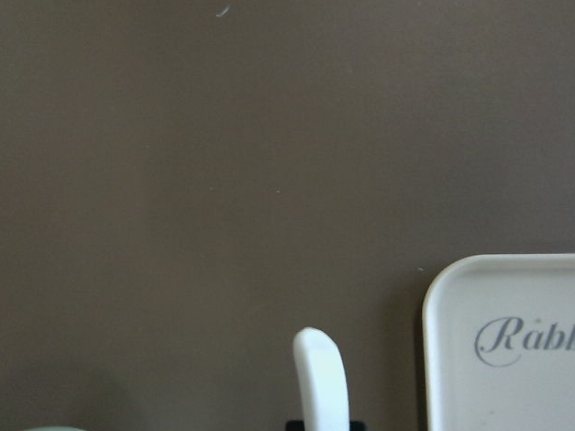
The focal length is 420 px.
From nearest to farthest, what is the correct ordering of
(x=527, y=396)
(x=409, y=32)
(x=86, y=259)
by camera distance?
1. (x=527, y=396)
2. (x=409, y=32)
3. (x=86, y=259)

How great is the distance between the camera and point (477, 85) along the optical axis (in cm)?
24.8

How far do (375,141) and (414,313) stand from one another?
0.10 m

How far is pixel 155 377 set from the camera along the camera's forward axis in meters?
0.27

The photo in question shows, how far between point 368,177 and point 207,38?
0.14 meters

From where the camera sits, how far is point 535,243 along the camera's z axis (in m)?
0.24

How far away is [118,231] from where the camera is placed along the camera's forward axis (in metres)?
0.28

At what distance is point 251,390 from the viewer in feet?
0.86

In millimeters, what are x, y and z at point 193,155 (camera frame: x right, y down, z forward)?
(-61, -39, 276)

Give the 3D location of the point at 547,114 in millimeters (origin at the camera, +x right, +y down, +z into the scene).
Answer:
(149, -58, 241)

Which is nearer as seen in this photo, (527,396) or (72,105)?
(527,396)

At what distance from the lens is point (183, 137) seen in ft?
0.91

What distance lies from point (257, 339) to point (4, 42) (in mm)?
279

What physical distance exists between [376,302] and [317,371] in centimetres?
12.1

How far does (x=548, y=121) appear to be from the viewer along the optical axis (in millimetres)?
241

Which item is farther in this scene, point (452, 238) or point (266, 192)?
point (266, 192)

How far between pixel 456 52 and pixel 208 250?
0.19 meters

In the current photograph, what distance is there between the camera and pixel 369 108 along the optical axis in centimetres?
25.8

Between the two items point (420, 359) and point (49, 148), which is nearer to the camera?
point (420, 359)

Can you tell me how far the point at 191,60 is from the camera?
0.919ft

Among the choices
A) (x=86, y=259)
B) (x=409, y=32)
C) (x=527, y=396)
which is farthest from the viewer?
(x=86, y=259)

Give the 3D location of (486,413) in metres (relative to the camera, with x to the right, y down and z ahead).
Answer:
(0.110, 0.110, 0.234)
